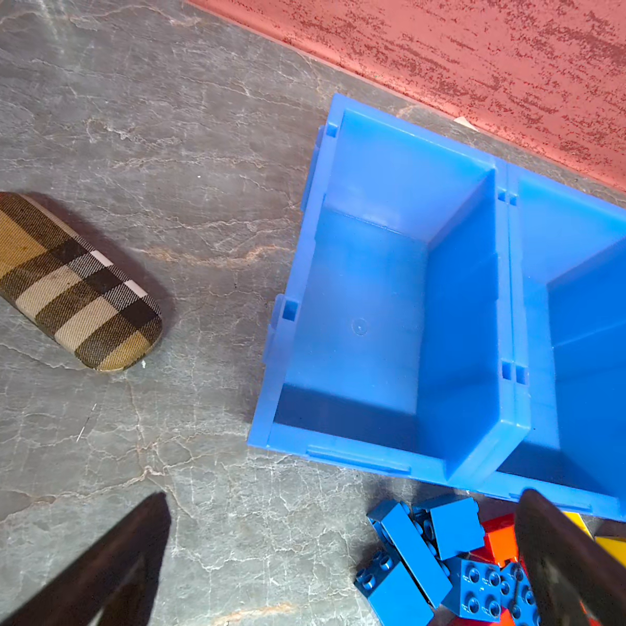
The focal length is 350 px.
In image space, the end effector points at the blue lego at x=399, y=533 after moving down.
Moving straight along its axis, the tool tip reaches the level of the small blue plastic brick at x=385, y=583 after 7 centimetres.
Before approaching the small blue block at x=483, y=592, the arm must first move 10 centimetres to the right and 19 centimetres down.
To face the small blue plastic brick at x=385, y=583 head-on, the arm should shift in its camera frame down.
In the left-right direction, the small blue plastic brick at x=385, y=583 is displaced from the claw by 3 centimetres to the right.
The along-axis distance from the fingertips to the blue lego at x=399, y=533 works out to 9 centimetres.
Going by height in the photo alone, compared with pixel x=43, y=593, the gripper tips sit higher.
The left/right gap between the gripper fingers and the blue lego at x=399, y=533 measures 4 centimetres to the right.
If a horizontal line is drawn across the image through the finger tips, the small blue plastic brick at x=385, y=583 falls below it.
